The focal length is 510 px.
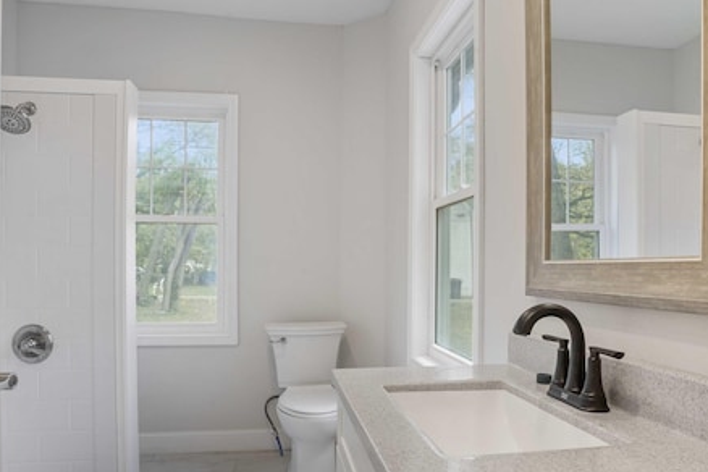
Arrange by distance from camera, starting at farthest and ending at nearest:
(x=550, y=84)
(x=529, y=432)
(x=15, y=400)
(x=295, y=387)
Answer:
1. (x=295, y=387)
2. (x=15, y=400)
3. (x=550, y=84)
4. (x=529, y=432)

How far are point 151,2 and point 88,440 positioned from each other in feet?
7.58

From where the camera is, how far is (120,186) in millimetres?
2252

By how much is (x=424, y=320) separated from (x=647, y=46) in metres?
1.59

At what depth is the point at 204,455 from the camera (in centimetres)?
285

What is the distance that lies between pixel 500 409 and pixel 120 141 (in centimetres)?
195

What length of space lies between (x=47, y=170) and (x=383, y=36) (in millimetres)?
1916

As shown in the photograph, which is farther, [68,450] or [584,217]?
[68,450]

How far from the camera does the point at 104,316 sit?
87.4 inches

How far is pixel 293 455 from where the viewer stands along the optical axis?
2.35 m

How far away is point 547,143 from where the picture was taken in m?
1.23

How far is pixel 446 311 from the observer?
2231 mm

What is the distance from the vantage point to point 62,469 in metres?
2.18

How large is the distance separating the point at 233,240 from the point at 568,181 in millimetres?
2189

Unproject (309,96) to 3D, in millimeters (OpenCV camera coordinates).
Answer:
(-266, -836, 3102)

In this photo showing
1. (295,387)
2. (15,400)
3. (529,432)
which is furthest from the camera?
(295,387)

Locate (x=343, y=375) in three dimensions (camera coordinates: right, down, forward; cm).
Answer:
(-2, 33, 116)

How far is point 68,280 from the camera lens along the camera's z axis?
2212 mm

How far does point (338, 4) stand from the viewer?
2.88m

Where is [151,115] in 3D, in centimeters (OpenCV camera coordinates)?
(-120, -71, 306)

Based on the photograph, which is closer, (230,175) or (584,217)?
(584,217)

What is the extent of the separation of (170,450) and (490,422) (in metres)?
2.39

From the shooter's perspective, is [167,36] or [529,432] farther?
[167,36]
